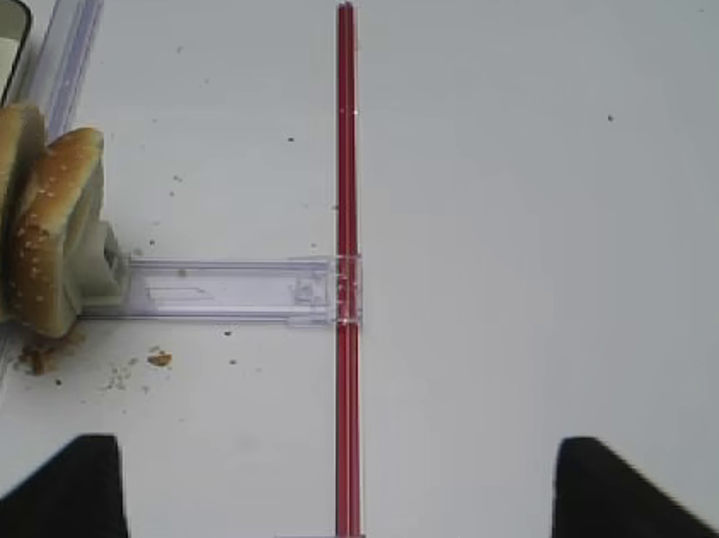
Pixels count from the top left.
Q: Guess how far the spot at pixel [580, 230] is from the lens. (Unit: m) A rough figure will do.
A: 0.44
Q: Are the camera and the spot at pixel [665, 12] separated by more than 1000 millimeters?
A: no
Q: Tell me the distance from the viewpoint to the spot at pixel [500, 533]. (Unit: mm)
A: 340
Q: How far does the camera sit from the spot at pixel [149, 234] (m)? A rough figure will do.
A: 0.43
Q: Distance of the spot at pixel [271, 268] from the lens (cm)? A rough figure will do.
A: 42
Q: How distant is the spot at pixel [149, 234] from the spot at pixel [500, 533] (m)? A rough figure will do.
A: 0.22
